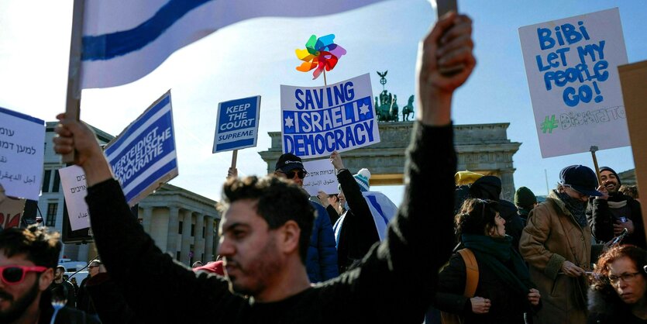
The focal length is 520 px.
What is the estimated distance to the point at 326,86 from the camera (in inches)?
267

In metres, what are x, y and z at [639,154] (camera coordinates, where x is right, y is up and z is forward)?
(1.26, 0.03, 2.06)

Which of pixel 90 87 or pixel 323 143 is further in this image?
pixel 323 143

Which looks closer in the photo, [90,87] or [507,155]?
[90,87]

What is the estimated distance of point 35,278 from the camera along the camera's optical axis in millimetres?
2652

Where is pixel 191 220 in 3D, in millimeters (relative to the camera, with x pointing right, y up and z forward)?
(-18003, -7995, 71062)

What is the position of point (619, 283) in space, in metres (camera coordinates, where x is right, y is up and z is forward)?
(1.76, -0.72, 3.10)

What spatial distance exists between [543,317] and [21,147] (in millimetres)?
4630

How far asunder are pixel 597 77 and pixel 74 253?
209 feet

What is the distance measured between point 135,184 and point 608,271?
2971 mm

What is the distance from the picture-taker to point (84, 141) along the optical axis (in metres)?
2.04

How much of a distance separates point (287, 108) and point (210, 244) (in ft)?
231

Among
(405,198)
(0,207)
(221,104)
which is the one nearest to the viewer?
(405,198)

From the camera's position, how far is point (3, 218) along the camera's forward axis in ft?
14.0

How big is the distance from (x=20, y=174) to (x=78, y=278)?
14.9m

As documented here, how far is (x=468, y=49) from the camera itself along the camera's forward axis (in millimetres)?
1319

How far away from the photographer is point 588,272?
420 cm

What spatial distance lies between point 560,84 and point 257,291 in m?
4.29

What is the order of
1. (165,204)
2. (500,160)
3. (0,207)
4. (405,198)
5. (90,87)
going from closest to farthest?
(405,198)
(90,87)
(0,207)
(500,160)
(165,204)

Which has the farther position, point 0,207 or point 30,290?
point 0,207

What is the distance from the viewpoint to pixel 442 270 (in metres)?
3.71

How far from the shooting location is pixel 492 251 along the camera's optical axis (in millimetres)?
3660

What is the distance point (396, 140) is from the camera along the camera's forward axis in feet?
150
